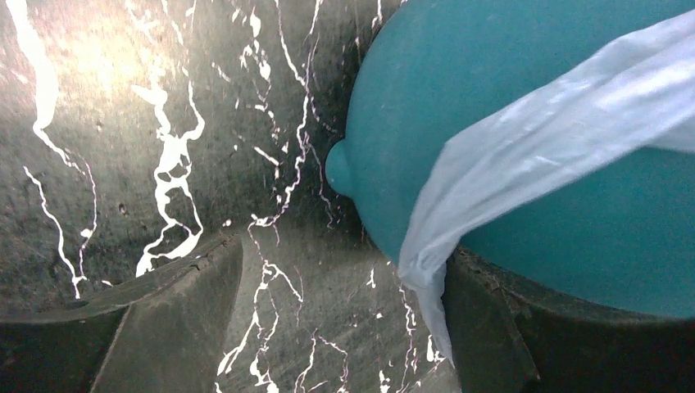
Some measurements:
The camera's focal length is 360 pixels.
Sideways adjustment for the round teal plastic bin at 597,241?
right by 8.0 centimeters
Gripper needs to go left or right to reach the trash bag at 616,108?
right
